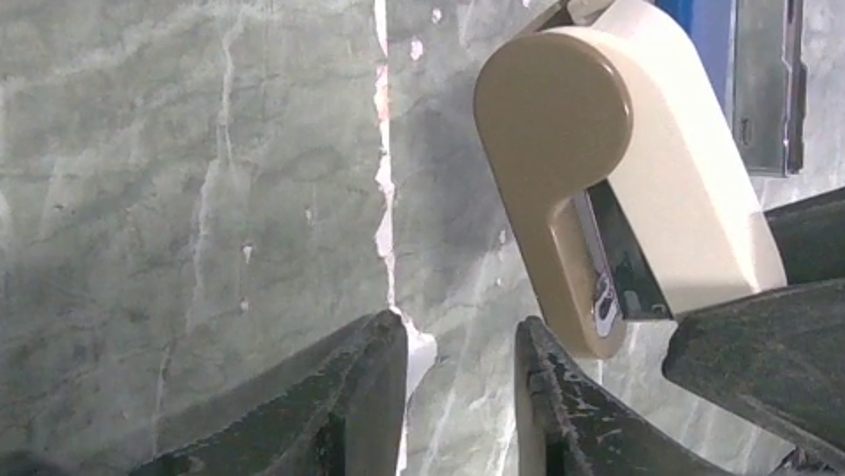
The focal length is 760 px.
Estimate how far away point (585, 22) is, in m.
0.120
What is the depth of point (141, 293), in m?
0.116
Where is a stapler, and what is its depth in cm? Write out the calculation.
Location: (618, 166)
Endpoints: (549, 7), (674, 316)
Size in the image = √((674 - 549)² + (316 - 7)²) = 333 px
Physical size ≈ 5.5 cm
Depth = focal length · physical size / size in the image = 760 · 5.5 / 333 = 12.6 cm
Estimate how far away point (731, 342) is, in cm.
12.3
